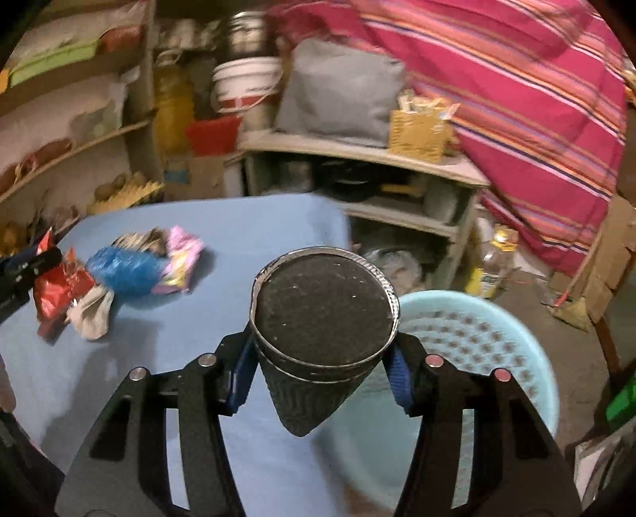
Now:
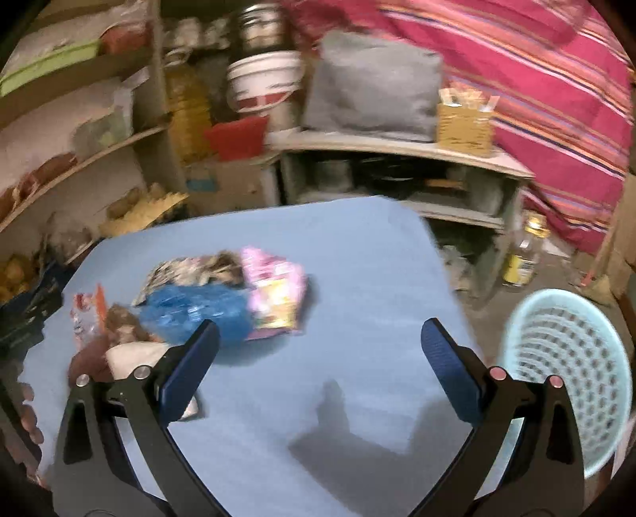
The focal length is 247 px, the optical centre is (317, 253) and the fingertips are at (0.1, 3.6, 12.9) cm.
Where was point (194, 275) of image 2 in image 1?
[137, 246]
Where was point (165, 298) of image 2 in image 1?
[102, 252]
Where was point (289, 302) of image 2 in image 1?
[185, 267]
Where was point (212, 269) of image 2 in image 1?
[148, 242]
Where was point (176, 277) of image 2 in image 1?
[125, 247]
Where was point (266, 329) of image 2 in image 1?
[165, 286]
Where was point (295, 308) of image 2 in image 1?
[187, 272]
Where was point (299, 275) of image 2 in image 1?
[198, 249]
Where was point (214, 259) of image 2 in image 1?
[149, 234]
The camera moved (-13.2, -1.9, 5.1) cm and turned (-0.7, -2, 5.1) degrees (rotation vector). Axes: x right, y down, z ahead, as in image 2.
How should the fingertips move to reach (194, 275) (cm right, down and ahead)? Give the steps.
Same point in image 1: (137, 246)
Lens distortion: too large to triangulate
Depth: about 30.4 cm
Right of the camera: about -16.8 cm
Down from the camera: about 3.1 cm
From the fingertips = (right, down, depth) - fingertips = (-16.8, 3.1, 30.4) - (0.1, 3.6, 12.9) = (-16.9, -0.5, 17.5) cm
Between the fingers? no
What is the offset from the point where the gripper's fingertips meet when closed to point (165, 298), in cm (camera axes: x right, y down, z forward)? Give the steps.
Same point in image 1: (102, 252)
Lens distortion: too large to triangulate
Depth: about 17.9 cm
Right of the camera: about -13.0 cm
Down from the camera: about 3.9 cm
From the fingertips = (right, down, depth) - fingertips = (-13.0, 3.9, 17.9) - (0.1, 3.6, 12.9) = (-13.1, 0.3, 5.0) cm
Between the fingers? no
